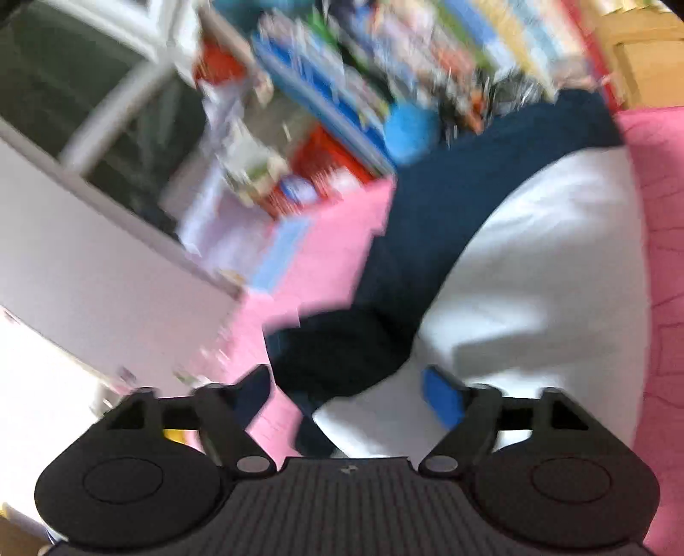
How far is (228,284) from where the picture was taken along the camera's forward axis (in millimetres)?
693

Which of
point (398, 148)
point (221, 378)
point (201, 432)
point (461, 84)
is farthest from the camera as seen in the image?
point (221, 378)

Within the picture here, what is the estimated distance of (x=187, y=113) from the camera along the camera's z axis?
24.69 inches

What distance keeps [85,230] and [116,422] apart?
0.689 meters

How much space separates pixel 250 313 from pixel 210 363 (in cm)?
14.2

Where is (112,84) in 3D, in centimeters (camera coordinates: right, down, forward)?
(-59.0, -52.6, 50.0)

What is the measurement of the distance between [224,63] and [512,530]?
53.4 cm

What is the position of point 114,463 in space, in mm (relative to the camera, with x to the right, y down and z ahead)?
(-47, 34, 45)

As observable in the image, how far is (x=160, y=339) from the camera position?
607 mm

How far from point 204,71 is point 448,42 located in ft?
1.181

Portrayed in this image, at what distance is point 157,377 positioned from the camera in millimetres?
600

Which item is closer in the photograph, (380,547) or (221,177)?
(380,547)

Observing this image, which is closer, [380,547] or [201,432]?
[380,547]

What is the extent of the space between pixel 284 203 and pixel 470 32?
0.490 m

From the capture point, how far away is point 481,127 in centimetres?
32.4

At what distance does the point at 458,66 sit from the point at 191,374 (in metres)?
0.738

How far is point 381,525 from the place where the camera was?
1.61 inches

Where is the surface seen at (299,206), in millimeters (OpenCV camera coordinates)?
(-98, -180, 625)

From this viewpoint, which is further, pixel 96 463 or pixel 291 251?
pixel 291 251

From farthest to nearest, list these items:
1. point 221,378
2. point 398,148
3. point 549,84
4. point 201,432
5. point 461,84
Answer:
point 221,378 → point 398,148 → point 461,84 → point 549,84 → point 201,432

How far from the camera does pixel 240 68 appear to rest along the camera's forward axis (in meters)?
0.352

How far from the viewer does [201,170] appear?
658 millimetres

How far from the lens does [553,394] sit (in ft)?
0.259
